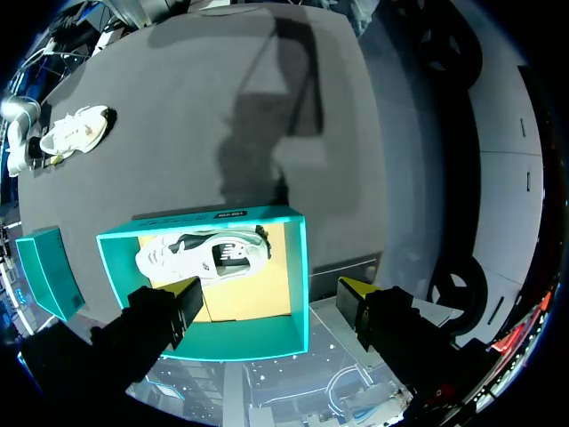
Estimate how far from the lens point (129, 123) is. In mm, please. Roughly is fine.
310 millimetres.
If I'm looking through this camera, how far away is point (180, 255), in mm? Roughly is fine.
293 millimetres.
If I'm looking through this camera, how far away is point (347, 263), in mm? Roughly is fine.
454 millimetres.
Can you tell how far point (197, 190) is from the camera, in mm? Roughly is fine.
368 millimetres.
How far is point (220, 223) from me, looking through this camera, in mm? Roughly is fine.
253 millimetres.
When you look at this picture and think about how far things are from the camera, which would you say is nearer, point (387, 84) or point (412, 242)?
Point (387, 84).
